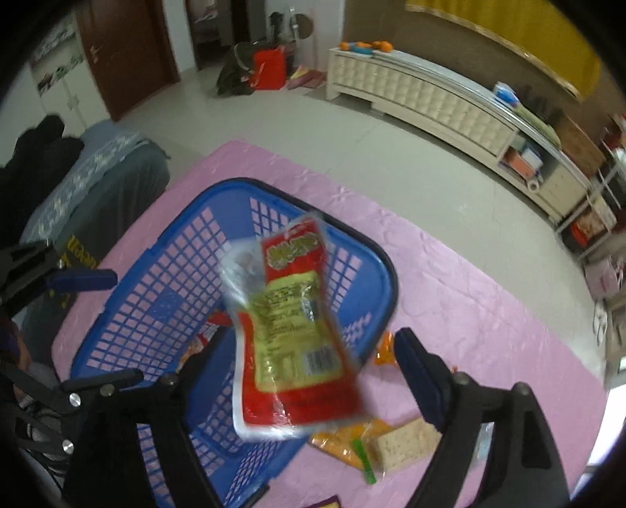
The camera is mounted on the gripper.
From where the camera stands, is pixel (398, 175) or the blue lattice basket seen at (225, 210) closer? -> blue lattice basket seen at (225, 210)
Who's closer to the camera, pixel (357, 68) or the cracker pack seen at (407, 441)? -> cracker pack seen at (407, 441)
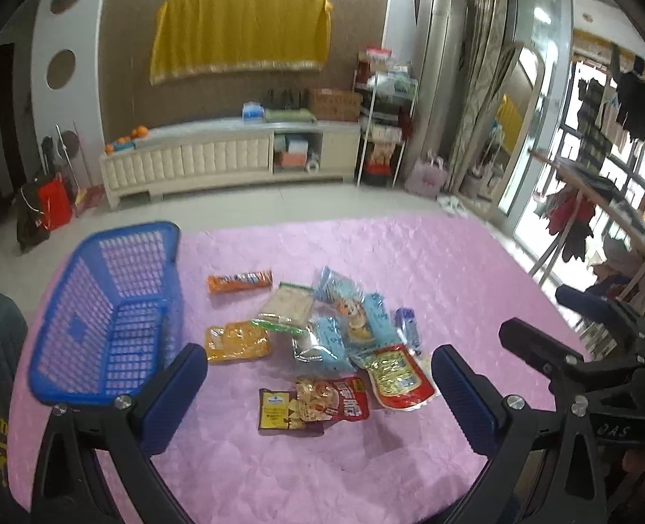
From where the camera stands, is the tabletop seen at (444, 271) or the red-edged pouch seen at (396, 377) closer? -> red-edged pouch
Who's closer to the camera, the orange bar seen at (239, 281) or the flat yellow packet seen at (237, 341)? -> flat yellow packet
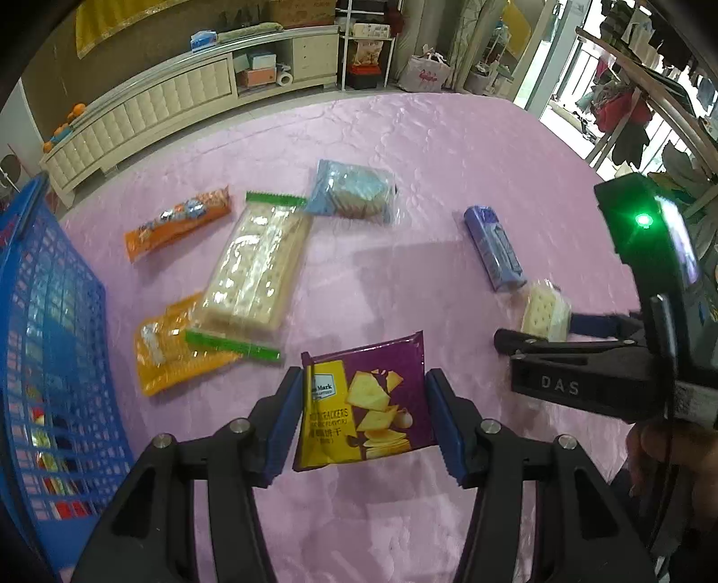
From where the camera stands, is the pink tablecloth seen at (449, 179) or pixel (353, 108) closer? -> pink tablecloth seen at (449, 179)
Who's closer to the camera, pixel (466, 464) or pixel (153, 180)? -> pixel (466, 464)
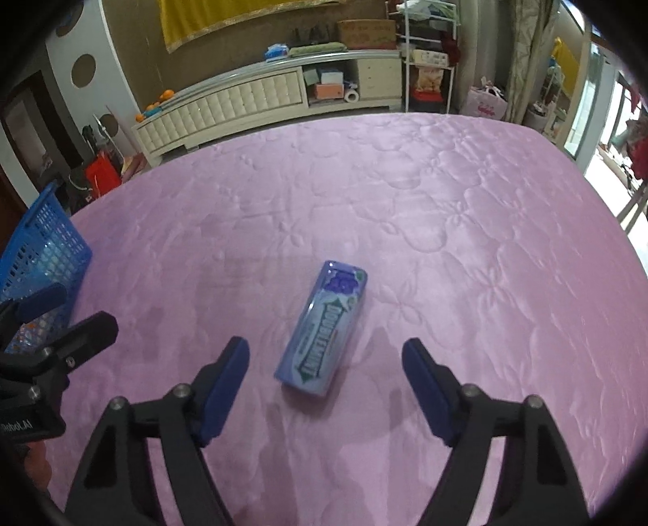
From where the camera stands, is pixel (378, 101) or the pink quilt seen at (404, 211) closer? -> pink quilt seen at (404, 211)
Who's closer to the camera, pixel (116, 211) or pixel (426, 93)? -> pixel (116, 211)
